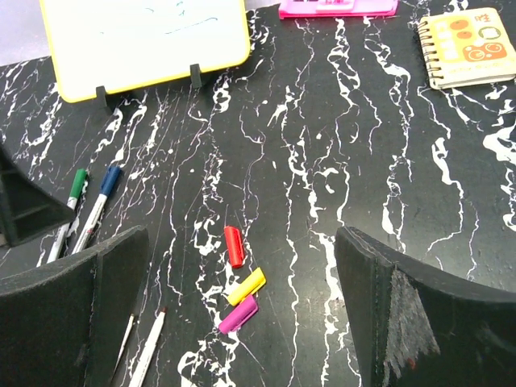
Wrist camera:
If a spotlight sweeping sideways lit the red cap at pixel (234, 239) first and then the green cap at pixel (81, 173), which way was it moving, right or left?
a: left
b: right
Answer:
a
To grab the green cap at pixel (81, 173) from the side while staying clear of the yellow cap at pixel (255, 281), approach from its left or right side, camera's view?
a: right
b: left
Answer:
b
To get the purple cap at pixel (247, 306) sharp after focusing on the green cap at pixel (81, 173), would the focus have to move farther out?
a: no
b: yes
Answer:
a
Would the lens need a longer focus distance for the purple cap at pixel (247, 306) than for the green cap at pixel (81, 173)?
a: yes
b: no
Answer:
b
